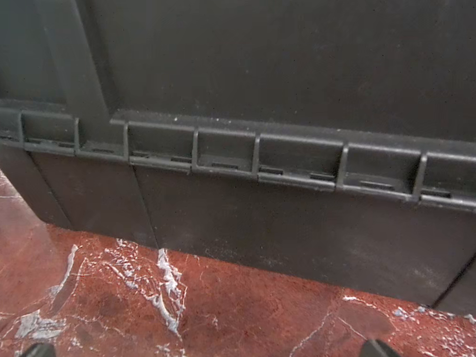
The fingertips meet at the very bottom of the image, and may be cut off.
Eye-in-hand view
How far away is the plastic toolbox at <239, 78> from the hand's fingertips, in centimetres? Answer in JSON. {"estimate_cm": 9}
